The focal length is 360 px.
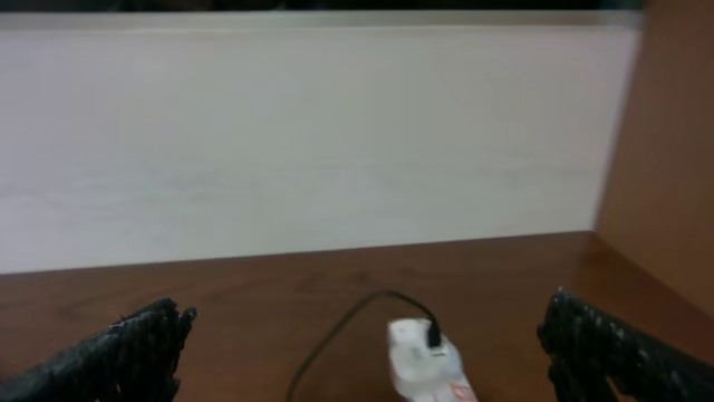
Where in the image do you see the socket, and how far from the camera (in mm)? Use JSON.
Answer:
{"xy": [424, 363], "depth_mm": 360}

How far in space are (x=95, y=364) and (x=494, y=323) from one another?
0.502 meters

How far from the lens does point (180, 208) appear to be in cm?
57.3

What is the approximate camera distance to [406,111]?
1.844 ft

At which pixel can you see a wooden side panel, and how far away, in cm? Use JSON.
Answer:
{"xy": [671, 133], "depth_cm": 52.2}

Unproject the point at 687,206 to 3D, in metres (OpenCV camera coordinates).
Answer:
(0.474, 0.010, 0.509)

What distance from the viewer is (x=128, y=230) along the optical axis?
1.890ft

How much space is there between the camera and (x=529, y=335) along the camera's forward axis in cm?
46.4

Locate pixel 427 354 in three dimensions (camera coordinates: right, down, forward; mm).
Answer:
(76, 158, 368)

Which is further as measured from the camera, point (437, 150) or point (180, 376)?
point (437, 150)

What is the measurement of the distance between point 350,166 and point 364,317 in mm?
233

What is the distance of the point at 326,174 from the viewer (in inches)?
23.06

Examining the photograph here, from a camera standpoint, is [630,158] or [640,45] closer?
[640,45]

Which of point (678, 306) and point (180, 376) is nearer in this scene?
point (180, 376)

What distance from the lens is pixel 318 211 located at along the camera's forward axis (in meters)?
0.610

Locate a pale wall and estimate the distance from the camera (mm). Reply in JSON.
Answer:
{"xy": [314, 133], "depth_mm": 556}

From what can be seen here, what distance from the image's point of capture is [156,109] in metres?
0.510

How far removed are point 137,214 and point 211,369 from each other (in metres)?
0.285

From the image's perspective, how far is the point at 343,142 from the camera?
56.8 centimetres

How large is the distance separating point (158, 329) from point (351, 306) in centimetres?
45.7
